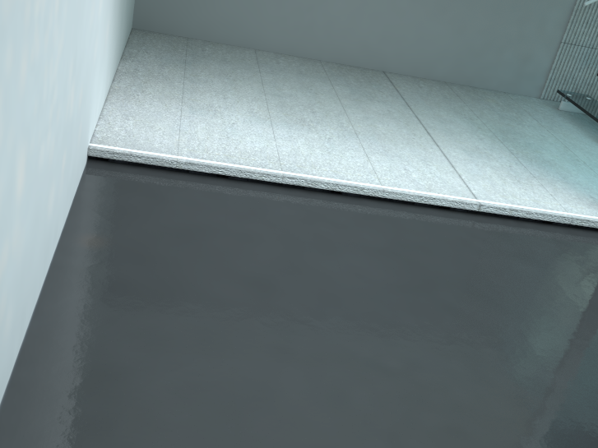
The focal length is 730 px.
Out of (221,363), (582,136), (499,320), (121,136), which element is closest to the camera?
(221,363)

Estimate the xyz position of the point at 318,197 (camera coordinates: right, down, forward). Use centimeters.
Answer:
(8, -11, 308)

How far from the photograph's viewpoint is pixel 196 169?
3.00m

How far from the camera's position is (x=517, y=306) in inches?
103

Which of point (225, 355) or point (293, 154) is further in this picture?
point (293, 154)

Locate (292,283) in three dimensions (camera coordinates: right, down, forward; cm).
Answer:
(-2, 20, 243)

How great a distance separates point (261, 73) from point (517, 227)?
1854 millimetres

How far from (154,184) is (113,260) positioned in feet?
1.99

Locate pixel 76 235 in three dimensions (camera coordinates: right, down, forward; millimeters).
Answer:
(-744, 38, 2410)

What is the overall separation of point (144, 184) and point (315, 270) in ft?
2.62

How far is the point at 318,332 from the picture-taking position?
221cm

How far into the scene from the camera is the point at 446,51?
497 centimetres

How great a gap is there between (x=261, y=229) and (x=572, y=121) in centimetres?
293

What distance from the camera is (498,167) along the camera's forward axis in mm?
3717

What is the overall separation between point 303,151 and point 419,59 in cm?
196

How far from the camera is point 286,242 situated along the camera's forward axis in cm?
267

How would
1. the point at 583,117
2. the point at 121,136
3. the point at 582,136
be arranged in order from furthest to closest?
the point at 583,117 > the point at 582,136 > the point at 121,136

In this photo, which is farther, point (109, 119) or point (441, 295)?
point (109, 119)

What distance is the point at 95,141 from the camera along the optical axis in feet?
9.74

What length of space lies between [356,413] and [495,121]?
9.70ft

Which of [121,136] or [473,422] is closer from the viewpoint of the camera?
[473,422]

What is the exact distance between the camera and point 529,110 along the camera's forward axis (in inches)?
191

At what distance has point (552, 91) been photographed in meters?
5.19
